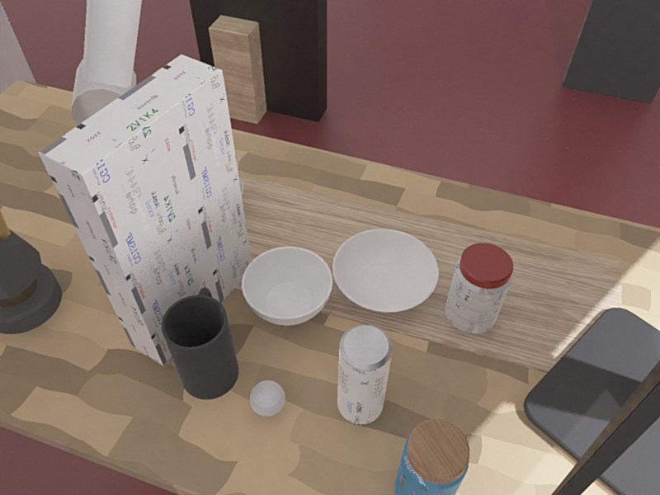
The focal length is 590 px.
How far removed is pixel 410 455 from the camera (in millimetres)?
527

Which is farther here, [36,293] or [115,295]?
[36,293]

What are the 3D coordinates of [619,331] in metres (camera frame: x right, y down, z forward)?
(0.365, 0.106, 0.739)

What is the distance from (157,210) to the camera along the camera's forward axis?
58.0cm

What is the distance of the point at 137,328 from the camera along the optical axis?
2.204ft

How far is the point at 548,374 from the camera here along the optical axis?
70.0 cm

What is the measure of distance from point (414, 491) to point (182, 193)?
37.1cm

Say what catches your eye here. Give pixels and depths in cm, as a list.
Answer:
- jar (478,287): 67.8 cm
- mug (209,360): 62.6 cm
- ball (267,398): 65.0 cm

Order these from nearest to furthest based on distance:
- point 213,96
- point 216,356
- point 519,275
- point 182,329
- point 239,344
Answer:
point 213,96
point 216,356
point 182,329
point 239,344
point 519,275

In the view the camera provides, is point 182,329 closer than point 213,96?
No

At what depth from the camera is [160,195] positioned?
573 mm

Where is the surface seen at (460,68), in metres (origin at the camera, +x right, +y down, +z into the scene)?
(0.570, -0.783, 2.555)

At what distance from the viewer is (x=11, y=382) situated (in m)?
0.702

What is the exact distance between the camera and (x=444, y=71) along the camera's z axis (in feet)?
8.325

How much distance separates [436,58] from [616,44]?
2.360 feet

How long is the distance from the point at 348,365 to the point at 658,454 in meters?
0.362

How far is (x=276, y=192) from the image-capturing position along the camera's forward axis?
912 millimetres

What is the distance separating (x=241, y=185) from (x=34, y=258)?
0.985 ft
